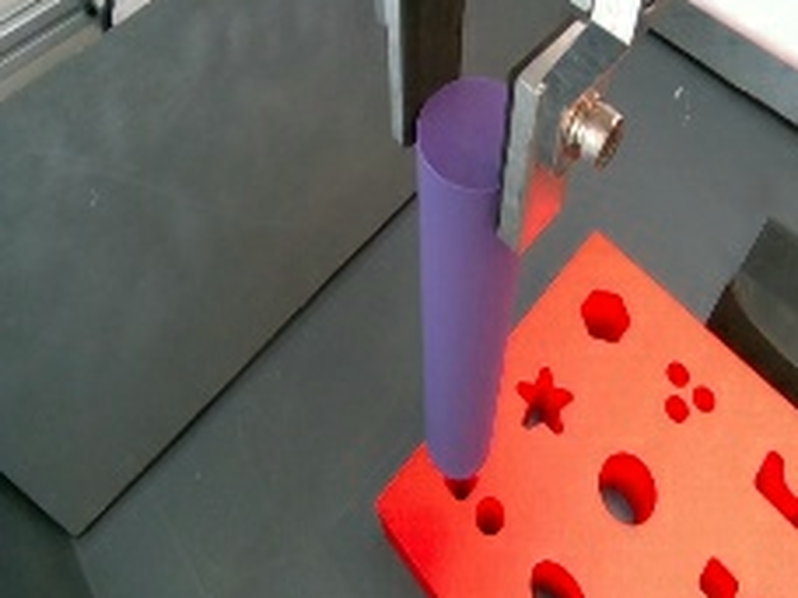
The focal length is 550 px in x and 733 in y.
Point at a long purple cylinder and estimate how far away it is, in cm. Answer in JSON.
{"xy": [460, 295], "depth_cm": 17.6}
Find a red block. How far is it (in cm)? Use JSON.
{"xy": [666, 522], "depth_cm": 33.1}
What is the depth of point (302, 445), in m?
0.41
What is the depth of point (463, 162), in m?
0.15
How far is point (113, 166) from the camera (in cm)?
38.1
